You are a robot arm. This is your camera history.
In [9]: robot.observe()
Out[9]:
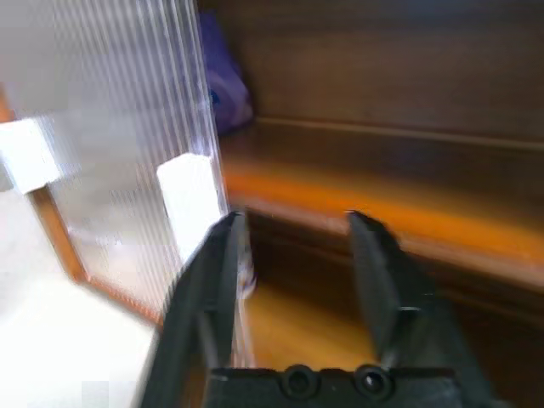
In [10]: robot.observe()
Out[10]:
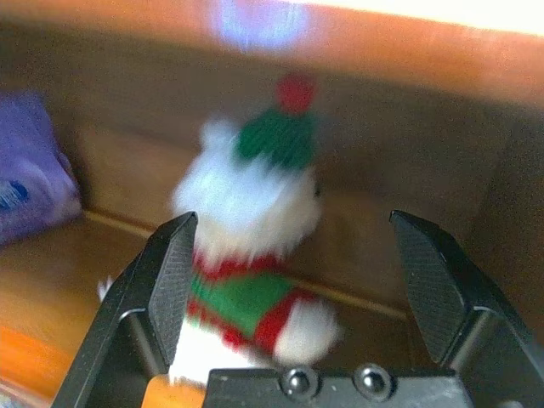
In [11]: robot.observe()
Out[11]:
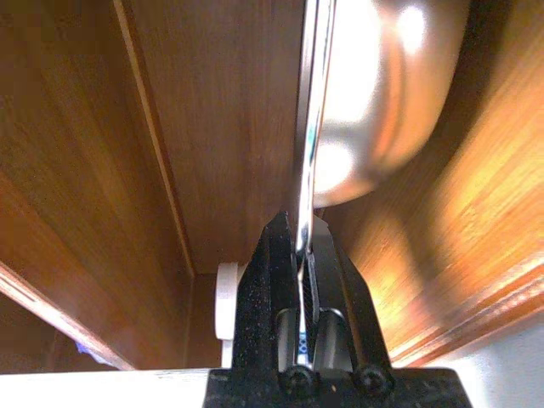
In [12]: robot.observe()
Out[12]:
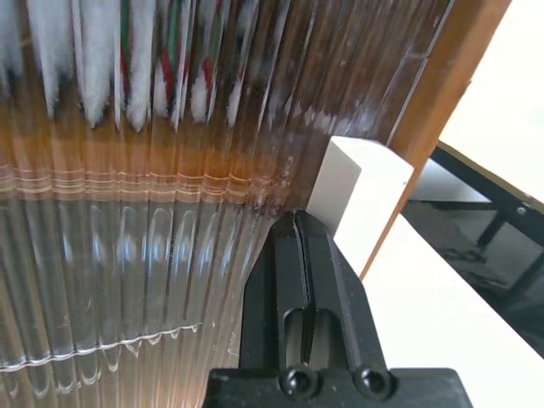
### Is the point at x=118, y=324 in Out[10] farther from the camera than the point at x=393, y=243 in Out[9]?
nope

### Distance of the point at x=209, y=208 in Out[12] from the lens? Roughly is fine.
11 centimetres

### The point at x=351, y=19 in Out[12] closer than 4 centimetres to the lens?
nope

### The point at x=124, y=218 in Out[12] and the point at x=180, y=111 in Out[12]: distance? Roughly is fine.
4 centimetres

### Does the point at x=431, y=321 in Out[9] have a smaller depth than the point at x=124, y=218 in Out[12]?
yep

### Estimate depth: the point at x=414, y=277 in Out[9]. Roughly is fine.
8 centimetres

